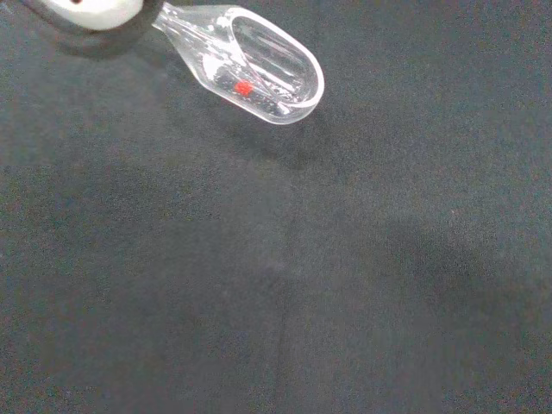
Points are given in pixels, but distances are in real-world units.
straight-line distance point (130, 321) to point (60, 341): 0.8 inches.
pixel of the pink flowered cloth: No pink flowered cloth in this image.
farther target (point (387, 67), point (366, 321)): Point (387, 67).
